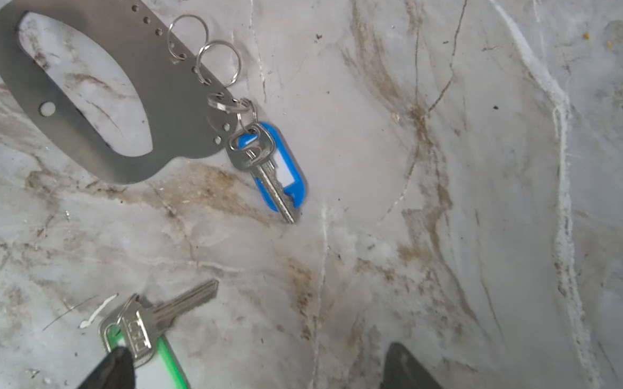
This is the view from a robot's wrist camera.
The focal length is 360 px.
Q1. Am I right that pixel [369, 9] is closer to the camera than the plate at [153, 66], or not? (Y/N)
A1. N

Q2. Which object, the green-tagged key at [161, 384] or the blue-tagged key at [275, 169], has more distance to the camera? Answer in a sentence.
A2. In this photo, of the green-tagged key at [161, 384] and the blue-tagged key at [275, 169], the more distant one is the blue-tagged key.

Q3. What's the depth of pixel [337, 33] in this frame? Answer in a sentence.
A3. Seen from the camera, pixel [337, 33] lies at a depth of 21.8 cm.

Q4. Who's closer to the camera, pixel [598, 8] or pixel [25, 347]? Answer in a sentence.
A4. In the comparison between pixel [598, 8] and pixel [25, 347], the closer to the camera is pixel [25, 347].

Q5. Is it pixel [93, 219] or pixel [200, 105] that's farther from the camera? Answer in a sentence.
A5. Measured from the camera, the farther of pixel [93, 219] and pixel [200, 105] is pixel [200, 105].

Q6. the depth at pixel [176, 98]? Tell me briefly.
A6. Pixel [176, 98] lies at roughly 18.3 cm from the camera.

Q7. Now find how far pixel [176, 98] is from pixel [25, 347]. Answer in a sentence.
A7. The segment joining pixel [25, 347] and pixel [176, 98] has a length of 12.8 cm.

